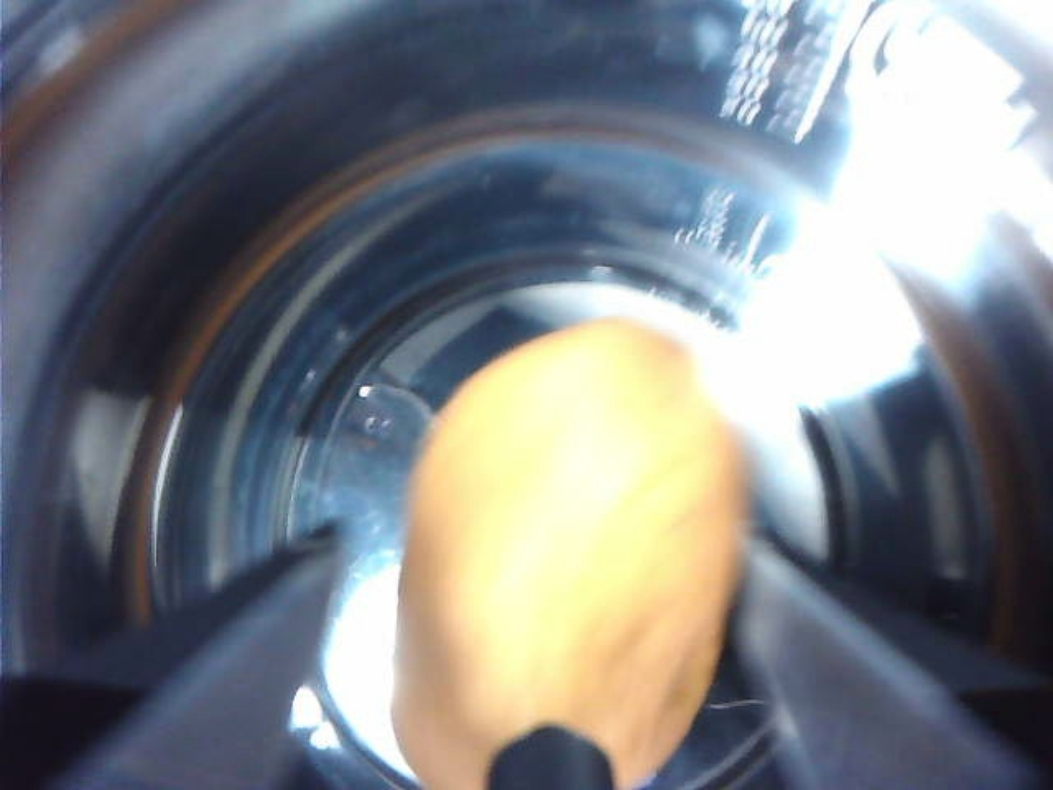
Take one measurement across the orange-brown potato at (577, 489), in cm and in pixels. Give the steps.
Physical size ≈ 5.9 cm
Endpoints: (561, 728), (589, 324)
Size in pixels = sqrt((589 - 561)^2 + (728 - 324)^2) = 405 px
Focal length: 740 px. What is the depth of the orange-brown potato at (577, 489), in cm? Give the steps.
Depth = focal length * physical size / size in pixels = 740 * 5.9 / 405 = 10.8 cm
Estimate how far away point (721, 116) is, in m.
0.130
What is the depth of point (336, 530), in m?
0.125
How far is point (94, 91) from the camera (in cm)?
12.2
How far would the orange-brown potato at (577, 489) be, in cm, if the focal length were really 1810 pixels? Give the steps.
Depth = focal length * physical size / size in pixels = 1810 * 5.9 / 405 = 26.4 cm
